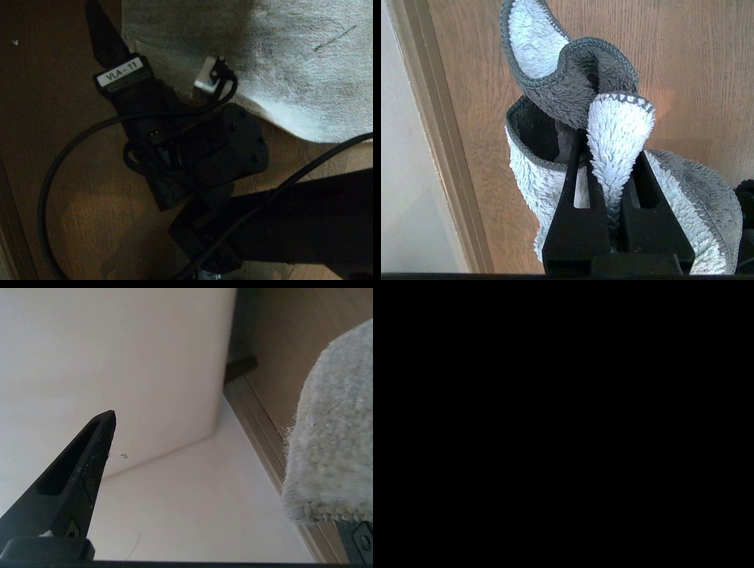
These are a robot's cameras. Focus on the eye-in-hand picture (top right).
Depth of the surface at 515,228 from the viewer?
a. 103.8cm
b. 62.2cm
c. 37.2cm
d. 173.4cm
b

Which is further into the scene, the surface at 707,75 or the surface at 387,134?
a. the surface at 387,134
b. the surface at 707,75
b

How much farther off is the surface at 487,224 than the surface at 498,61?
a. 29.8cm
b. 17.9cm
b

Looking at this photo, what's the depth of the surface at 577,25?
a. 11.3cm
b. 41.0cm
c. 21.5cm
b

